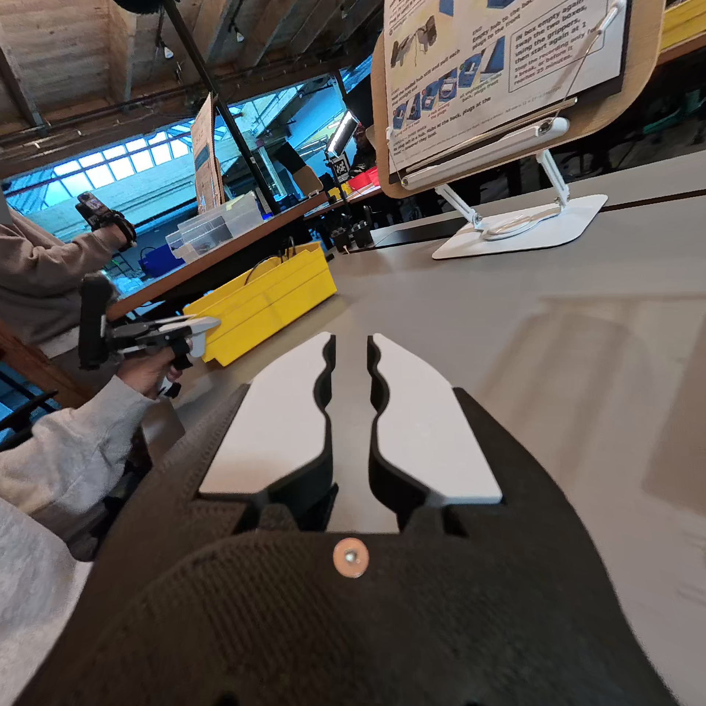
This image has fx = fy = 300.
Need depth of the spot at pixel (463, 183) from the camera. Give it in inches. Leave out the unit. 73.8
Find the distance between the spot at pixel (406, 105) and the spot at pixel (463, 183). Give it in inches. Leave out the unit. 67.7
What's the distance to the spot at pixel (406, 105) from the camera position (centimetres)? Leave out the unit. 43.4
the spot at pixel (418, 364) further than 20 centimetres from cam no
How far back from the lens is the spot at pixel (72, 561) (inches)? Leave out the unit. 10.8
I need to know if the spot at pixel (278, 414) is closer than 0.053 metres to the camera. no
